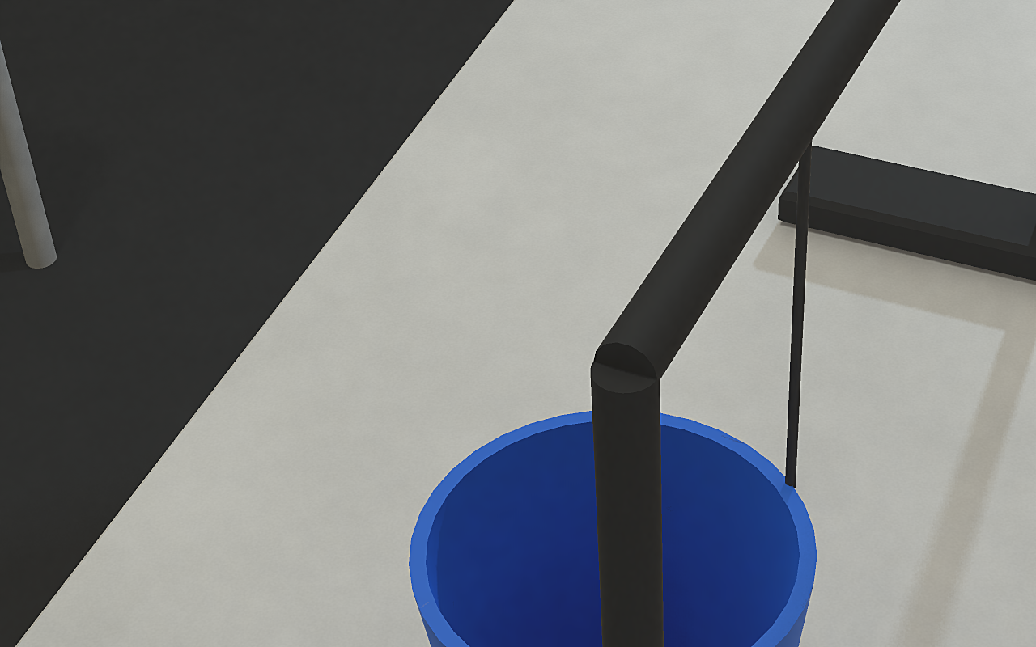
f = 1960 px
pixel (704, 578) vs pixel (318, 107) nearer ... pixel (704, 578)
camera depth of pixel (613, 69) ... 68.2 centimeters
pixel (803, 640) observed depth ... 48.0 centimeters
pixel (82, 354)–pixel (173, 16) distance ... 55.8 centimeters
lens-to-pixel (173, 16) distance ... 211.5 centimeters
pixel (82, 354) distance from lens ... 168.7 centimeters
pixel (967, 626) z distance from camera ... 48.0 centimeters
